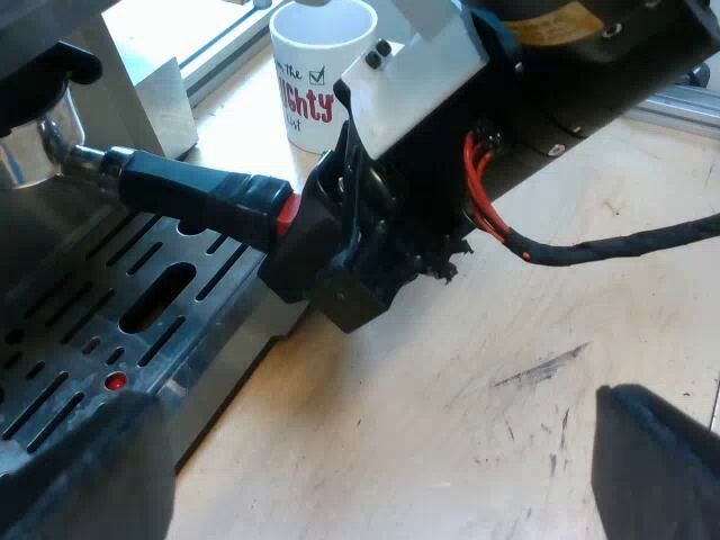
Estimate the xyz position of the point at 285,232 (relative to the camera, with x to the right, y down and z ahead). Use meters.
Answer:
(-0.034, -0.022, 0.276)

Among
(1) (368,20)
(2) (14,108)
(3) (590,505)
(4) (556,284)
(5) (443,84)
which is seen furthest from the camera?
(1) (368,20)

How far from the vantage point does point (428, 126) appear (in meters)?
0.220

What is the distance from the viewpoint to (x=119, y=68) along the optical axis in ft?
1.352

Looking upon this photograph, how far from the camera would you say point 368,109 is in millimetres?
226

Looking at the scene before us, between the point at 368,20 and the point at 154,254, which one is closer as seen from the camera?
the point at 154,254

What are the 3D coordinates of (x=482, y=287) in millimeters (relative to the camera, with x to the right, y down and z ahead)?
(75, 0, 455)

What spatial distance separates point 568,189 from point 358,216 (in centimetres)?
35.1

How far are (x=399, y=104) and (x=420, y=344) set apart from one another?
224 mm

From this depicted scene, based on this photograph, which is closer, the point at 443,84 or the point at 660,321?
the point at 443,84

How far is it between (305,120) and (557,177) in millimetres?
201

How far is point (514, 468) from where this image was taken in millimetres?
367

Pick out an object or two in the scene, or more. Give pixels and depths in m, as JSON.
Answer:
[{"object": "wooden table", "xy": [473, 371], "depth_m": 0.409}, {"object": "white mug", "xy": [320, 68], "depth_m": 0.496}, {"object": "holder", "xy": [68, 158], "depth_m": 0.305}, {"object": "espresso machine", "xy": [34, 78], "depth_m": 0.289}]

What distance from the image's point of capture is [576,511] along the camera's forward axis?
35.0cm

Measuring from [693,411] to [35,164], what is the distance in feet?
1.183

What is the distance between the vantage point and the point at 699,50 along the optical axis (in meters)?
0.186

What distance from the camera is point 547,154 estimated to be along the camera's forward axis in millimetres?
228

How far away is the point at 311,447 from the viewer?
37.8 centimetres
